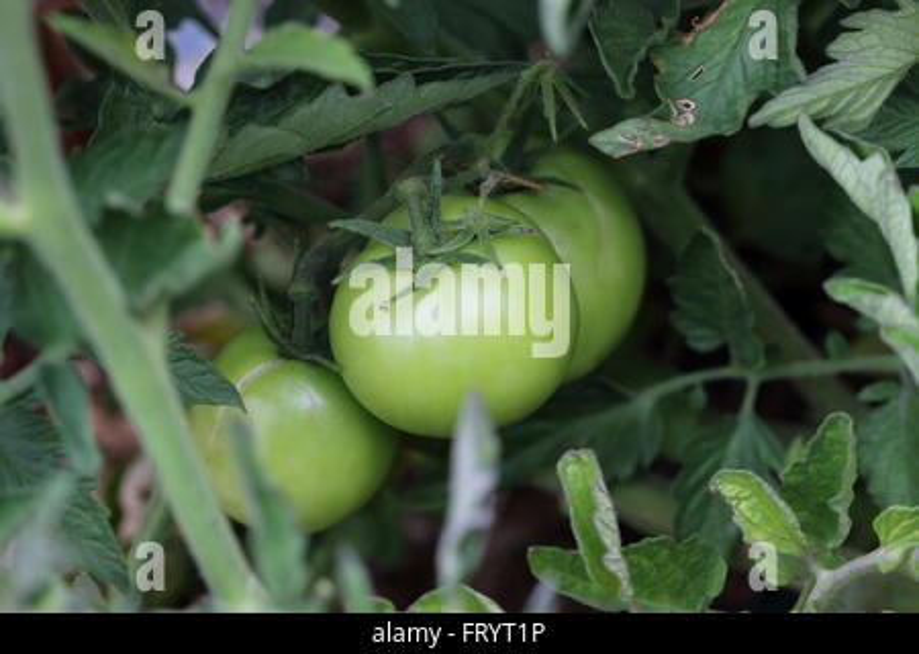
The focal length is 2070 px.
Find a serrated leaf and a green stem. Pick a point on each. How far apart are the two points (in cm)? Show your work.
Serrated leaf: pixel (340, 113), depth: about 56.8 cm
Green stem: pixel (779, 372), depth: about 66.4 cm
Difference in the image plane: about 15.4 cm
Depth difference = 66.4 - 56.8 = 9.6 cm
Total distance = sqrt(difference in the image plane^2 + depth difference^2) = sqrt(15.4^2 + 9.6^2) = 18.1 cm
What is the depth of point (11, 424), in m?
0.55
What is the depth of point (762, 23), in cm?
57.0
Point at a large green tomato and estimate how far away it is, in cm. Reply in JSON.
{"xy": [462, 354], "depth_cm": 55.7}
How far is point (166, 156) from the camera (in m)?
0.48
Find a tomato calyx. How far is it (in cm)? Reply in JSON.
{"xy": [436, 229], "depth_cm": 56.3}
